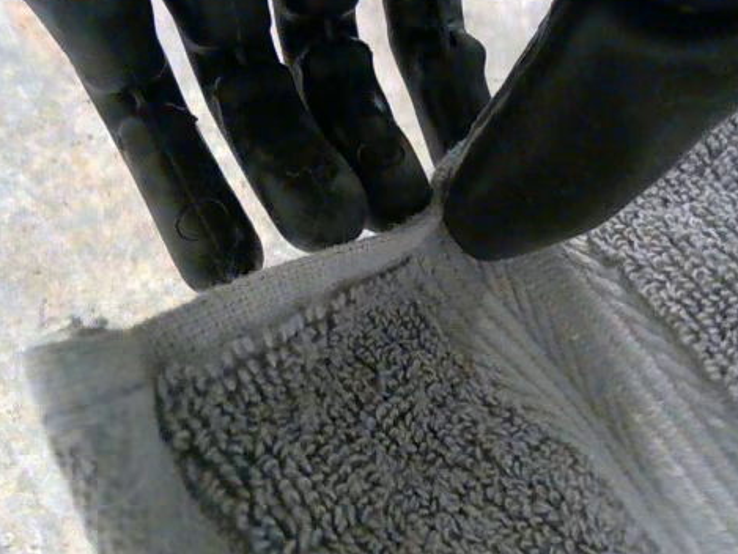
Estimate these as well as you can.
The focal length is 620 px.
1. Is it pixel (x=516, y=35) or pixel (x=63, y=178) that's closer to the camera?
Of pixel (x=516, y=35) and pixel (x=63, y=178), nearest the camera position is pixel (x=63, y=178).
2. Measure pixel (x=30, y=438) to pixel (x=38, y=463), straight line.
The actual distance between pixel (x=30, y=438) and pixel (x=38, y=463) is close to 2 centimetres.
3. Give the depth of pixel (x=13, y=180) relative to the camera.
Seen from the camera, pixel (x=13, y=180) lies at a depth of 50 centimetres.
